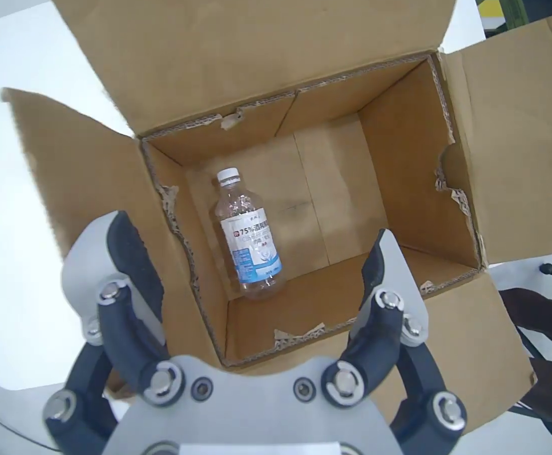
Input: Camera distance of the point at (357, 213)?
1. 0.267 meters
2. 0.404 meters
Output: 2
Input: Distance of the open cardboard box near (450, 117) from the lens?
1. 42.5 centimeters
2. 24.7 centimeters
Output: 2
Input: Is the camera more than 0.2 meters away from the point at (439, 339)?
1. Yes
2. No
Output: 1
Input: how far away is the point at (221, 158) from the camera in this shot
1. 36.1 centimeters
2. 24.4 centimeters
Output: 1
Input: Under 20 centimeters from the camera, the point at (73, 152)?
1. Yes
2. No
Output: 1
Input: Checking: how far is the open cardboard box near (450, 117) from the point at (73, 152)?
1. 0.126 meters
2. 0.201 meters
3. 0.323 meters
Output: 3
